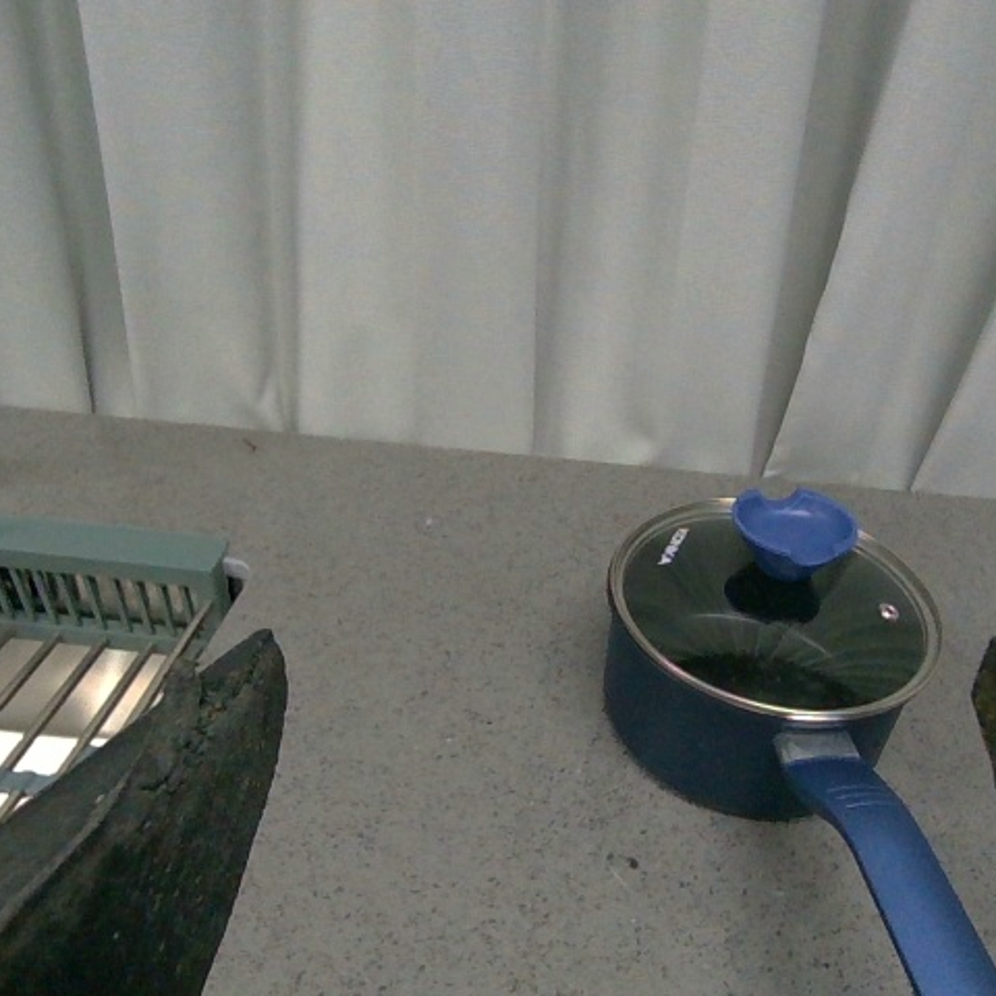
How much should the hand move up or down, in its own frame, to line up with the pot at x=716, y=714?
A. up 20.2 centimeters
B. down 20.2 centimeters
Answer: B
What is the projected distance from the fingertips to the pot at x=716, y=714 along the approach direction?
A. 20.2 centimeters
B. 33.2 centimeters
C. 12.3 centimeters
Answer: A
